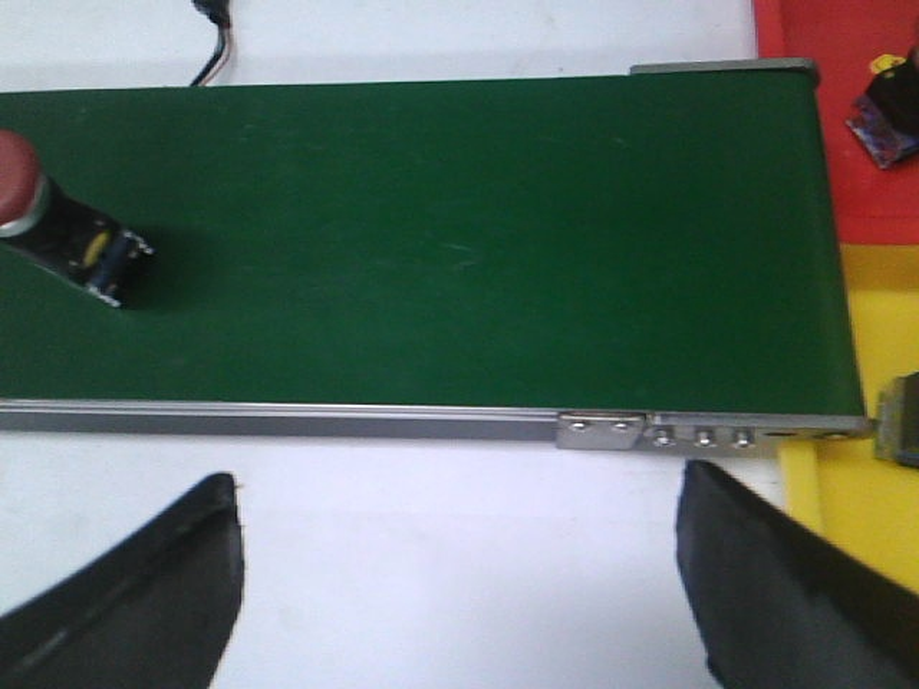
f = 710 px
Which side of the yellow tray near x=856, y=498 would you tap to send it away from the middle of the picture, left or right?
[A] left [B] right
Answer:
[A]
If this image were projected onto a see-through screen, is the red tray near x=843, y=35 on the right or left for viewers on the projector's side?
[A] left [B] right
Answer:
[B]
